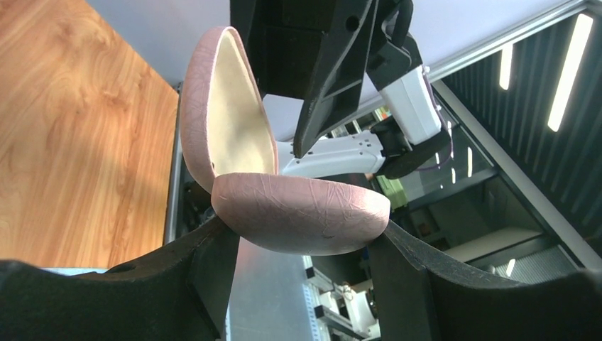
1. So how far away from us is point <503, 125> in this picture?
It's 150.5 inches away.
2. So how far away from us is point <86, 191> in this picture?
It's 13.0 inches away.
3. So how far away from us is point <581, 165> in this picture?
It's 117.9 inches away.
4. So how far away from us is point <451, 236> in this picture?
It's 159.8 inches away.
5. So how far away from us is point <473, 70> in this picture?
It's 155.7 inches away.
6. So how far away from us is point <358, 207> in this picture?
It's 3.7 inches away.
